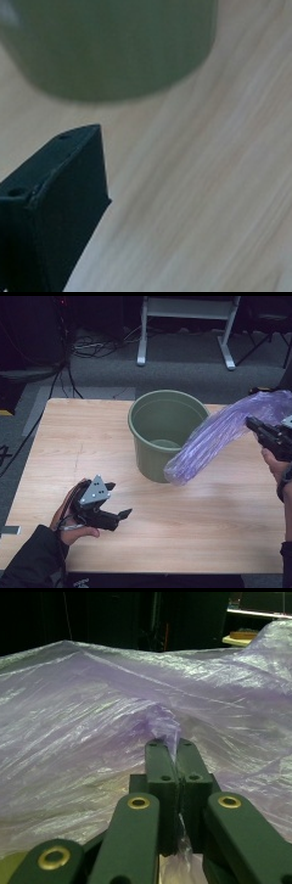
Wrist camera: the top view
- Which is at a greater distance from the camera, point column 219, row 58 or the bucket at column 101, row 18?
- point column 219, row 58
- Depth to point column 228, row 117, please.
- 23.4 cm
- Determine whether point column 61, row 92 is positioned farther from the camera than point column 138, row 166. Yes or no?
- yes
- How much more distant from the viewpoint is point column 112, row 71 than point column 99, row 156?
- 14.1 cm
